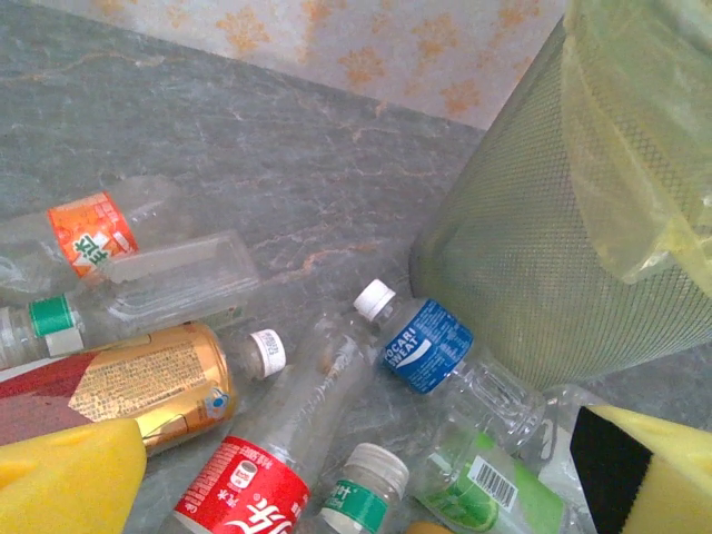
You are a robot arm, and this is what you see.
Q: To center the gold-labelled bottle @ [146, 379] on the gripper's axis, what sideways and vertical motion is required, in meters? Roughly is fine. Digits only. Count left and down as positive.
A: (0.11, 0.08)
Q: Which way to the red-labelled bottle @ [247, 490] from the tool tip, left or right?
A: left
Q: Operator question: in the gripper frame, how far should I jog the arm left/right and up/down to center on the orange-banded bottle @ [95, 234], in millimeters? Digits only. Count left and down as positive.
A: (170, 31)
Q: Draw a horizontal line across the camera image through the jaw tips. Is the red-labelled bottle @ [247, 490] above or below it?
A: below
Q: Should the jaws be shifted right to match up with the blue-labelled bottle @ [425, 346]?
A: yes
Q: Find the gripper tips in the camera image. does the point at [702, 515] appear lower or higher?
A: lower
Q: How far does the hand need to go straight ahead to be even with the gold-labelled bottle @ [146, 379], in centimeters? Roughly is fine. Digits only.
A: 11
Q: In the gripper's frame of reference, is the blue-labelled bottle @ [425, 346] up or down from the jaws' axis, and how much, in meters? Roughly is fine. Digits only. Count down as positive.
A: 0.12
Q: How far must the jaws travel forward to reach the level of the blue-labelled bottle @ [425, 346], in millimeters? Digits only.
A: 192
